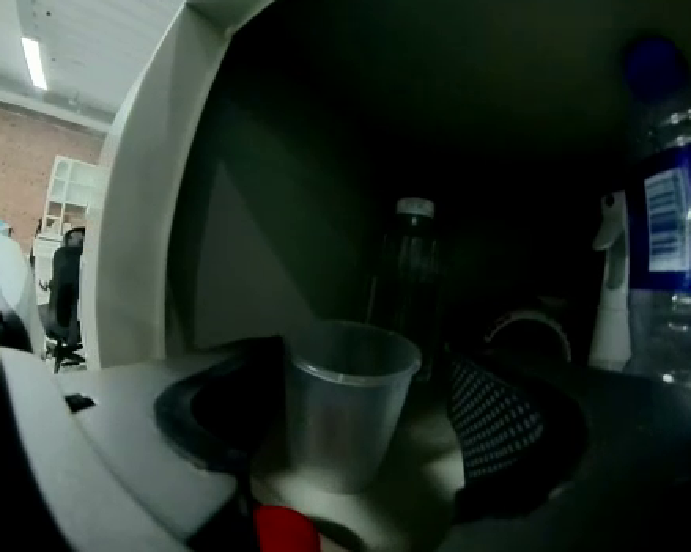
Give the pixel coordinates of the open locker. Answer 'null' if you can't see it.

<153, 222>

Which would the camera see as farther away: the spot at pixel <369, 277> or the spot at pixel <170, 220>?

The spot at pixel <369, 277>

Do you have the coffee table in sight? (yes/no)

No

